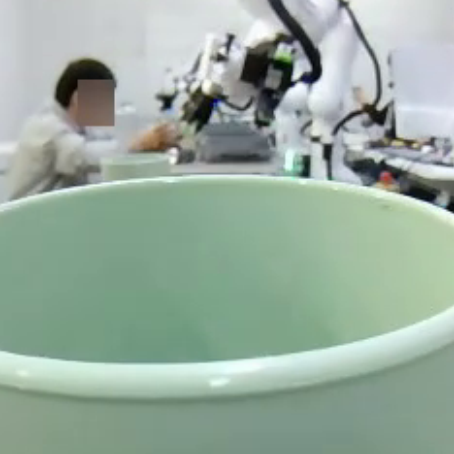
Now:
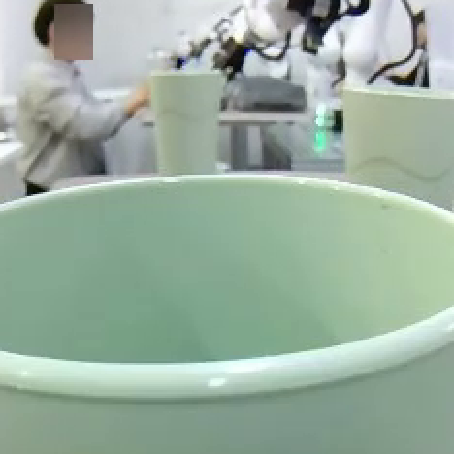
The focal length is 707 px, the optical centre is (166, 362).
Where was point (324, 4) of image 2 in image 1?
[276, 75]
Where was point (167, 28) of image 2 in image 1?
[143, 71]
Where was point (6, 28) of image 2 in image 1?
out of view
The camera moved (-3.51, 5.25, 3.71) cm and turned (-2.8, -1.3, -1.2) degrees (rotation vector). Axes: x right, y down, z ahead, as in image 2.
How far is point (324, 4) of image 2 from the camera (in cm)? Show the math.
Same point in image 1: (276, 75)
Lens distortion: too large to triangulate
Depth ≈ 95.1 cm
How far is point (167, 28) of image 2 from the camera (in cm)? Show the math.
Same point in image 1: (143, 71)
Lens distortion: too large to triangulate
Depth ≈ 481.7 cm
